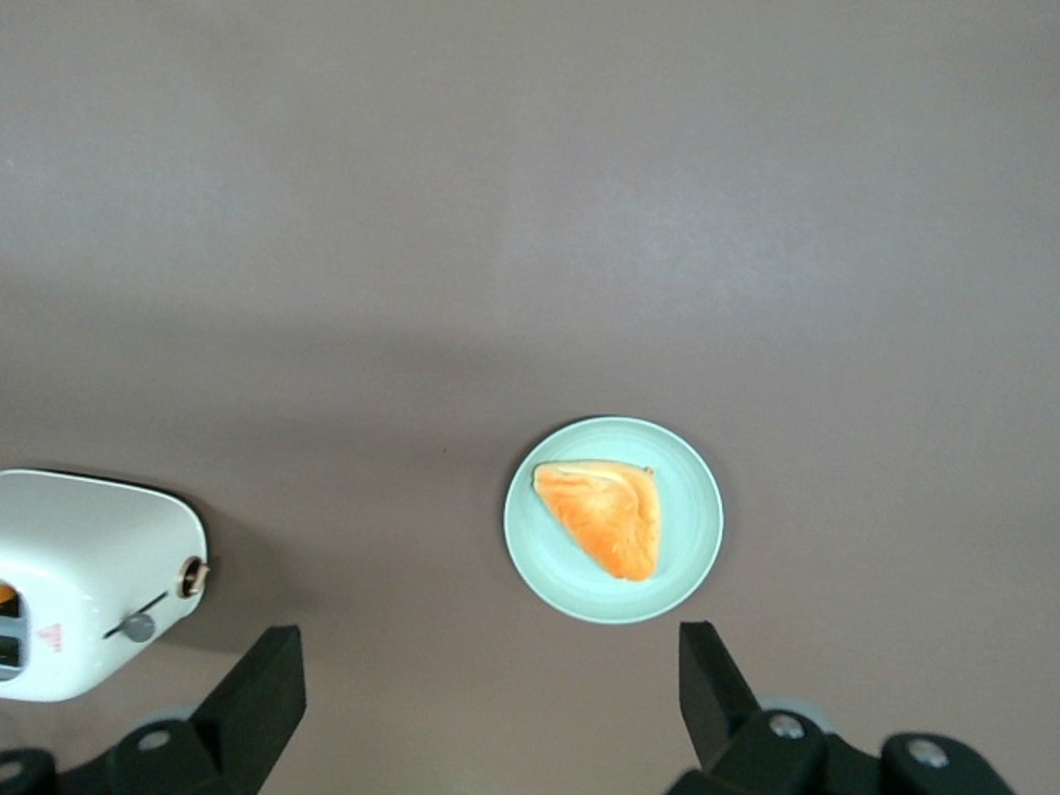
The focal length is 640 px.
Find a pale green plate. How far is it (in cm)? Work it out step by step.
Position in the image: (554, 563)
Edge pixels: (504, 520), (722, 520)
Size in pixels = 722 - 504 = 218 px
Real size ≈ 20.4 cm
Distance = focal length × real size / size in pixels = 640 × 20.4 / 218 = 59.9 cm
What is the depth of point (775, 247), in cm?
56.5
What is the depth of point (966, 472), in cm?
59.0
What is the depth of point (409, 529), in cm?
62.3
